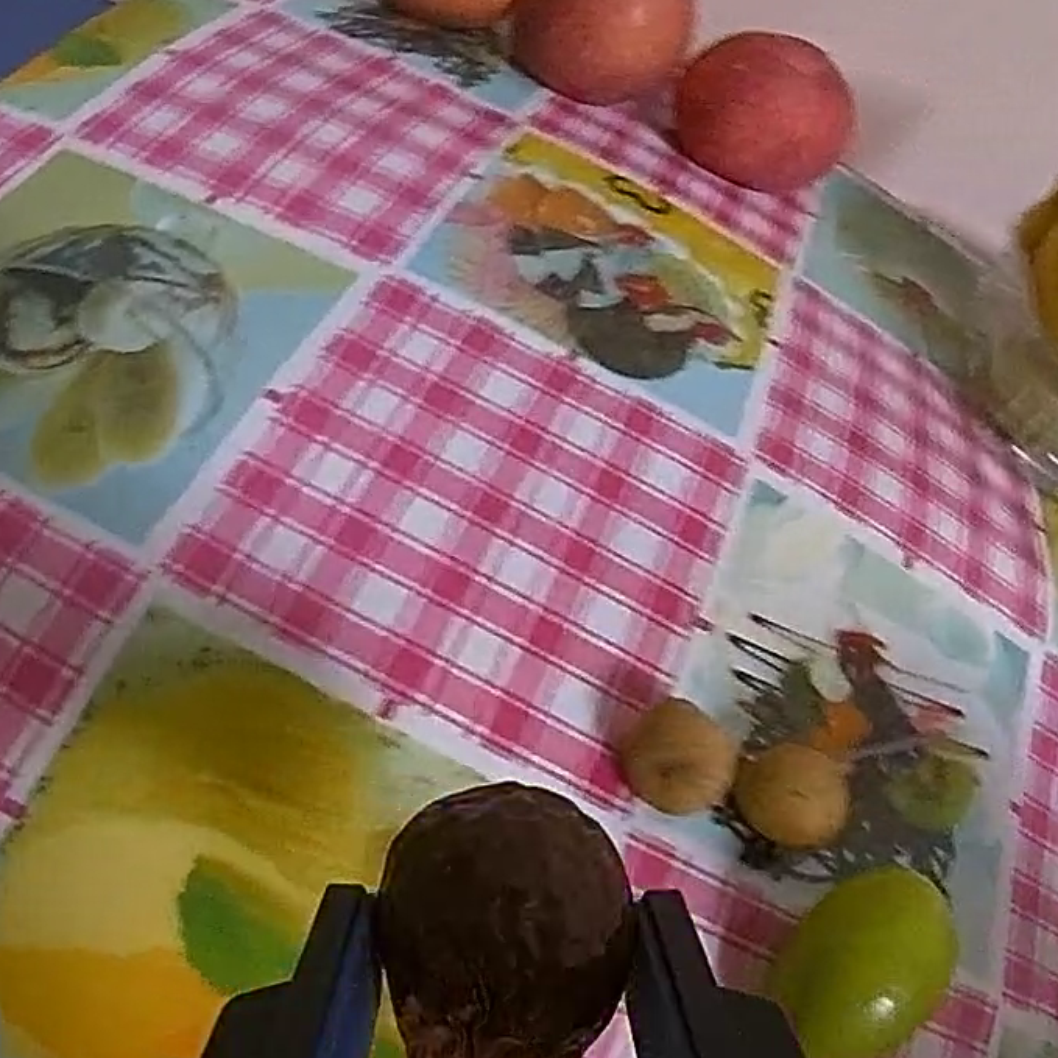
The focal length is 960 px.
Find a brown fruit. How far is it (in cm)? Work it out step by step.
Location: (678, 756)
Opposite edges: (635, 727), (725, 795)
Apparent size = sqrt((725 - 635)**2 + (795 - 727)**2) = 113 px
Real size ~ 2.6 cm
Depth = focal length * real size / apparent size = 960 * 2.6 / 113 = 22.1 cm
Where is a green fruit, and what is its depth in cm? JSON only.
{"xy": [860, 974], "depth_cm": 18.5}
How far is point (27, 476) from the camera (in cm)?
20.7
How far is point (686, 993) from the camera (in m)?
0.09
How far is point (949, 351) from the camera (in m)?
0.37
